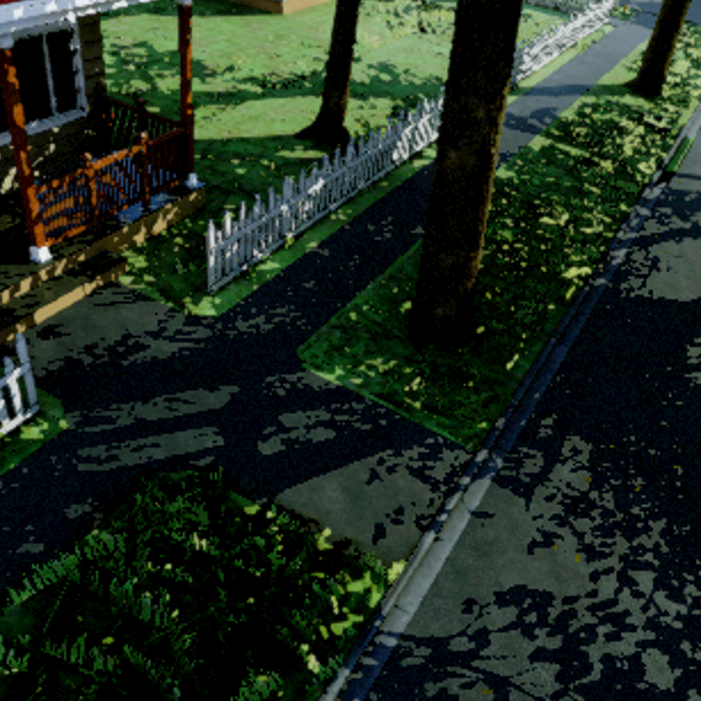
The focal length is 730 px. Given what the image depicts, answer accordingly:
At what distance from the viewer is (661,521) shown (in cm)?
822

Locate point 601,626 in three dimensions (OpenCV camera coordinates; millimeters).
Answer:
(2462, 2735, 6932)

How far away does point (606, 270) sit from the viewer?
13.2 meters

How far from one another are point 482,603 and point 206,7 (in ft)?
69.1

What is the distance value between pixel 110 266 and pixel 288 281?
8.43 feet

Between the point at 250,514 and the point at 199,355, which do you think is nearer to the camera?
the point at 250,514

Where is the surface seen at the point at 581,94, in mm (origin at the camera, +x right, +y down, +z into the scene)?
(6168, -6694, 20948)

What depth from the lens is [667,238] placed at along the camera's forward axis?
1450 centimetres

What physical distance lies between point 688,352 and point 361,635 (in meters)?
7.36

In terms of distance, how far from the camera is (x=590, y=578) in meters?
7.41

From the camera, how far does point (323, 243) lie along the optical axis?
487 inches

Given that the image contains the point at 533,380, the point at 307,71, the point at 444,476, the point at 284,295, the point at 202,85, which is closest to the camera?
the point at 444,476

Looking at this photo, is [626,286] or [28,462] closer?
[28,462]

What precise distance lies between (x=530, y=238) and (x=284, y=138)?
5496 mm

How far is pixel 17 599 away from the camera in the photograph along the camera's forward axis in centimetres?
613

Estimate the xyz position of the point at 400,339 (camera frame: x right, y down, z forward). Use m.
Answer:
(0.69, -0.10, 10.40)

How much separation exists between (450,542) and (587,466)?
2.27 meters

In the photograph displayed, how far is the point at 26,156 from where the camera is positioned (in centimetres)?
917

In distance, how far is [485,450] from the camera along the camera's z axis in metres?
8.80

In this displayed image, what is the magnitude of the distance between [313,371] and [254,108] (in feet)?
29.9

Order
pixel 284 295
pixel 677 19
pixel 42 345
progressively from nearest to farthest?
pixel 42 345
pixel 284 295
pixel 677 19

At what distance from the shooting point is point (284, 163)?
14.4m

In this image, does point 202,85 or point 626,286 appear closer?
point 626,286
